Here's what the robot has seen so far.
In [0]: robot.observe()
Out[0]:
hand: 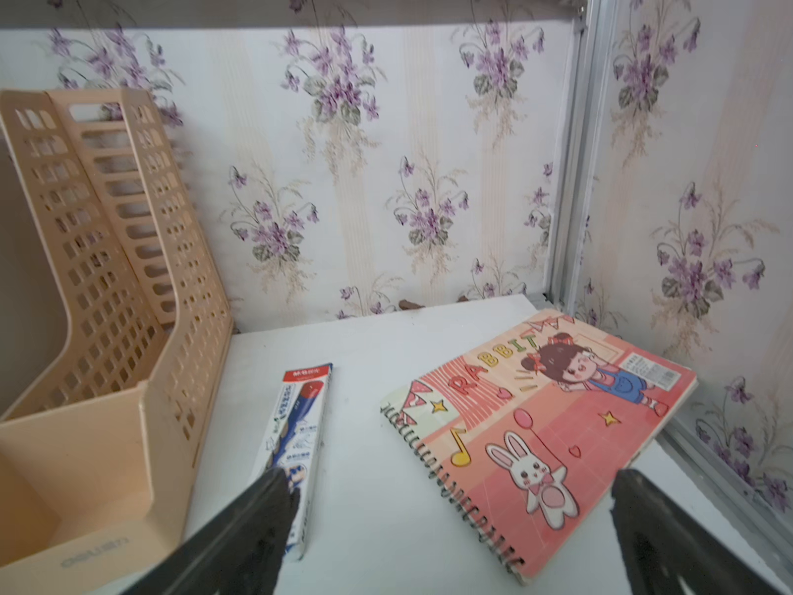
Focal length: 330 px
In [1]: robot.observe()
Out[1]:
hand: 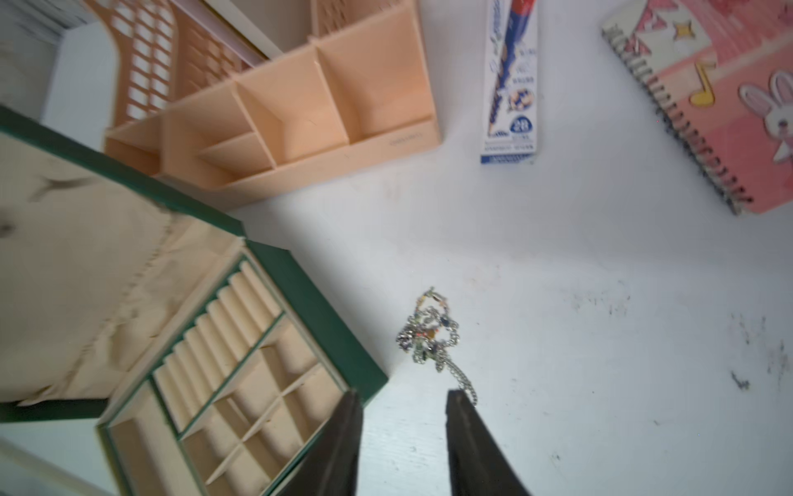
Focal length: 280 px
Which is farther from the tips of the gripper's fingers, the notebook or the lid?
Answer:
The notebook
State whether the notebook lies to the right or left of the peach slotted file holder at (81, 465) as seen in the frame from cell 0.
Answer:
Right
